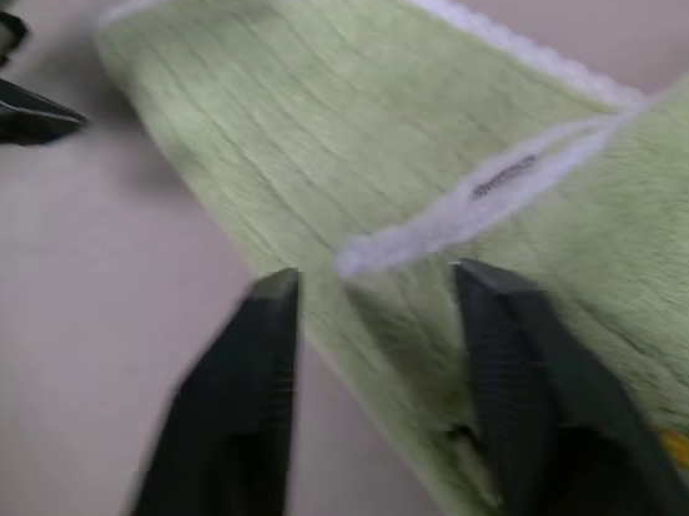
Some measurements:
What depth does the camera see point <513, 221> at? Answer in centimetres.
10.9 centimetres
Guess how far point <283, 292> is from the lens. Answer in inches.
3.3 inches
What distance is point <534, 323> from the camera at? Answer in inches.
2.8 inches
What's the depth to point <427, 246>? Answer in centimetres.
11.9 centimetres
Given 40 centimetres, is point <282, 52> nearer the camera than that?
yes
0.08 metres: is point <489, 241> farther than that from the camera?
yes
